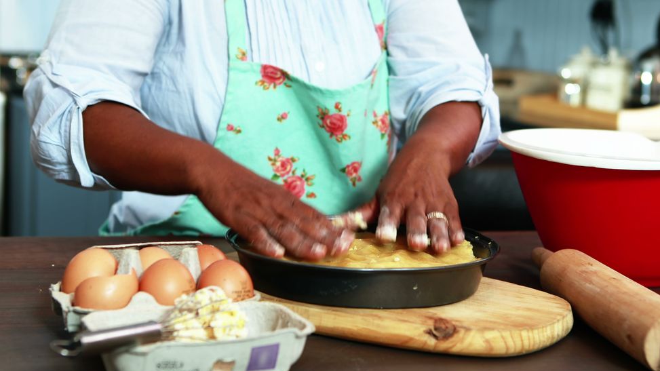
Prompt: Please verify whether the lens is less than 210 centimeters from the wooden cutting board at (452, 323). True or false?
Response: true

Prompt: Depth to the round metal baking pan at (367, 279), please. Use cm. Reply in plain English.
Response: The depth is 103.9 centimeters.

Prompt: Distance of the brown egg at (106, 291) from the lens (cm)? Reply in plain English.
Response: The brown egg at (106, 291) sits about 96.6 centimeters away.

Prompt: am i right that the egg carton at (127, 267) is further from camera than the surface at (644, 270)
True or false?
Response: false

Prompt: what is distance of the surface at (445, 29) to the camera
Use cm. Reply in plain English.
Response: 152.5 centimeters or so.

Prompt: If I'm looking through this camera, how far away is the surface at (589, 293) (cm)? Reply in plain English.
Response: I'd estimate 108.3 centimeters.

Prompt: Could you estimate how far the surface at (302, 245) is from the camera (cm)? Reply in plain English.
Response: I'd estimate 109.0 centimeters.

